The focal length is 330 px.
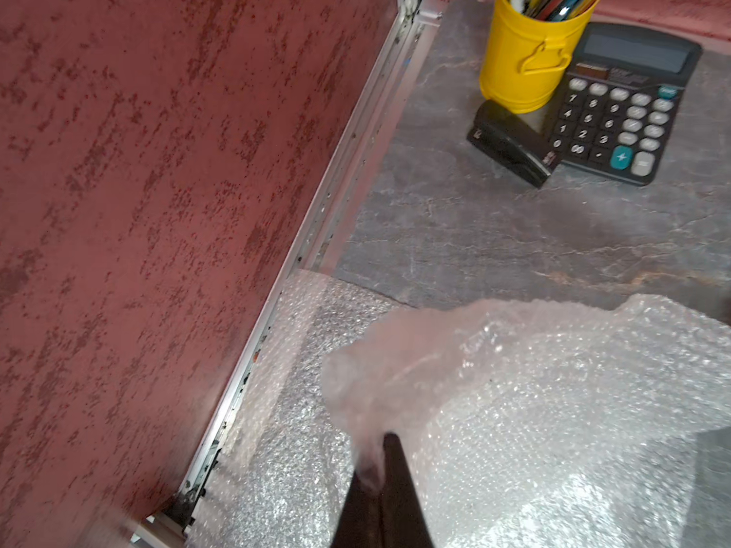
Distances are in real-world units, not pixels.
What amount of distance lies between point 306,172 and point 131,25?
0.24 metres

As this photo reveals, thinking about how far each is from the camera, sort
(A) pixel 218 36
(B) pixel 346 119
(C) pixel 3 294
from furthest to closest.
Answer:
(B) pixel 346 119, (A) pixel 218 36, (C) pixel 3 294

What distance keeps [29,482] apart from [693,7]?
0.76 m

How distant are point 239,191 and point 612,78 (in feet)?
1.36

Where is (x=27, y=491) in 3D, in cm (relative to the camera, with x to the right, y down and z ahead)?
(-23.6, 14.3, 24.4)

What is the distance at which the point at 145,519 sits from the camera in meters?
0.38

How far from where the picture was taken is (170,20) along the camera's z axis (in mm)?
211

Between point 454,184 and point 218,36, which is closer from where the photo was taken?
point 218,36

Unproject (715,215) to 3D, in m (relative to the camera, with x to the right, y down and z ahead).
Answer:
(0.362, -0.057, 0.319)

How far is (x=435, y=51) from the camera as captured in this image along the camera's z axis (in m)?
0.42

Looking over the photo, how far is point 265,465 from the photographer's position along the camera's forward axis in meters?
0.35

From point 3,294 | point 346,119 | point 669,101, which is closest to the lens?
point 3,294

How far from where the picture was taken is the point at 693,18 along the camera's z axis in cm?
36.2

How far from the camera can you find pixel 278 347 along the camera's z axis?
1.229 ft

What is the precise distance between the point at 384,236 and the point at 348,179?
90 mm

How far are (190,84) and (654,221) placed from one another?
1.468 ft

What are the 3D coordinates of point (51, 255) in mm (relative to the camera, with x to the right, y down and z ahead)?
(-185, -11, 202)

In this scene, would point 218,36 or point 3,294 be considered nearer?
point 3,294

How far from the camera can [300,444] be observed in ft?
1.14

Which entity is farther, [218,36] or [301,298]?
[301,298]

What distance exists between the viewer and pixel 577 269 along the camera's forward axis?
336 mm

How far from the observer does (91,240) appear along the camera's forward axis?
219 millimetres

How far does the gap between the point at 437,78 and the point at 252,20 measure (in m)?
0.24
